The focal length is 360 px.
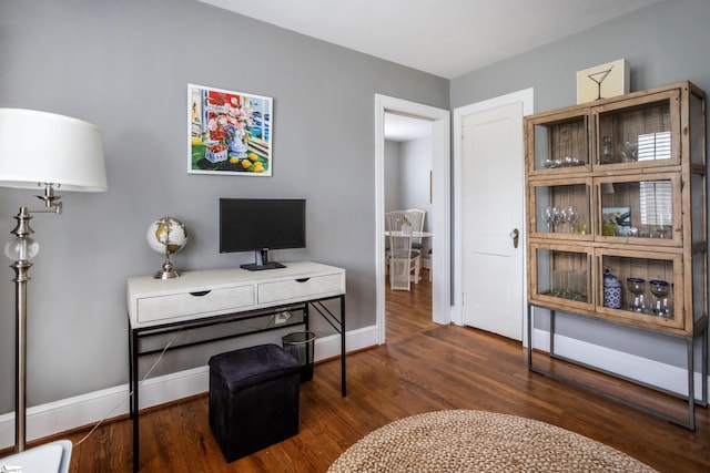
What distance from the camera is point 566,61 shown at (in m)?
2.92

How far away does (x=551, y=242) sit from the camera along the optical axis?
2.63 m

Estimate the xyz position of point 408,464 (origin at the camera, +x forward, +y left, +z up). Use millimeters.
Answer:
(1671, -247, -1051)

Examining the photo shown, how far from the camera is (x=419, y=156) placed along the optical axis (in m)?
7.06

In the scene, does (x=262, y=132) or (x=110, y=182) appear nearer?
(x=110, y=182)

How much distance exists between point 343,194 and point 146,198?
4.72 feet

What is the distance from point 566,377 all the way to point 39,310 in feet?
11.0

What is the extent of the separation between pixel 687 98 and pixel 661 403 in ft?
6.03

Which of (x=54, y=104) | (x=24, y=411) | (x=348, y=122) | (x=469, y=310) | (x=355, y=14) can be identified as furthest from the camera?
(x=469, y=310)

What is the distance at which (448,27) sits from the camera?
273 centimetres

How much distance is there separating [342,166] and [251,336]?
150cm

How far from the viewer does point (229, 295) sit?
193cm

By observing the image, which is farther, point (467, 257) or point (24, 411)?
point (467, 257)

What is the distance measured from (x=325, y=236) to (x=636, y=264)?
2192 millimetres

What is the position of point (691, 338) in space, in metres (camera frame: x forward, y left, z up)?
(2.03, -1.88, -0.57)

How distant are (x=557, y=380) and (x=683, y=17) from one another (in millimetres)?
2535

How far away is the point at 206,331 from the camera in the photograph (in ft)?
7.90

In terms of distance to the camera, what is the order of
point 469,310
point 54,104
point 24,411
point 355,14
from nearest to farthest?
point 24,411
point 54,104
point 355,14
point 469,310

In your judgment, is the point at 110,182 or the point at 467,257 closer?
the point at 110,182

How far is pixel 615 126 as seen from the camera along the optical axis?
2.44m

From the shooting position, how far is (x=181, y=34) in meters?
2.28

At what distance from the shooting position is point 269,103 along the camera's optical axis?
103 inches

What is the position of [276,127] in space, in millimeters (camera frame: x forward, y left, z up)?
(2678, 576, 801)
